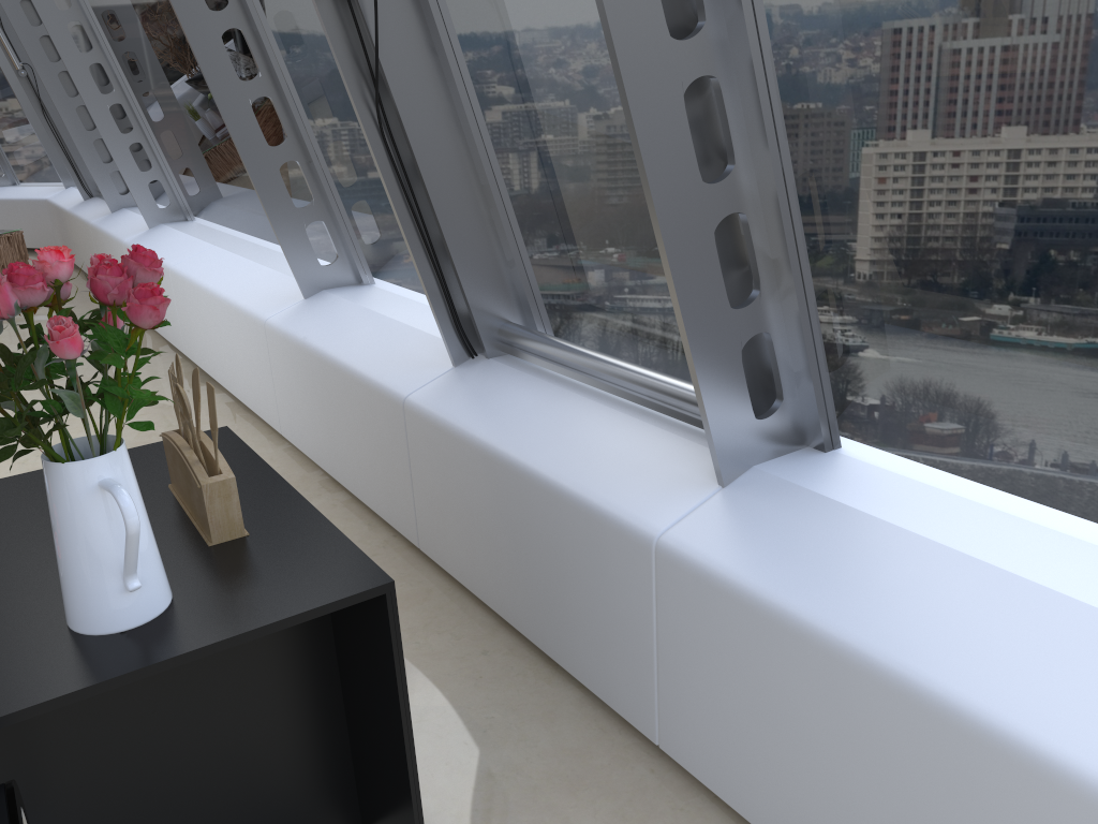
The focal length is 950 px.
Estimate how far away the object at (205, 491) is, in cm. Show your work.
Edge pixels: (184, 439), (208, 546)
Physical span: about 21.9 cm
Span in pixels = sqrt((208 - 184)^2 + (546 - 439)^2) = 110 px
Depth = focal length * physical span / span in pixels = 950 * 21.9 / 110 = 189.1 cm
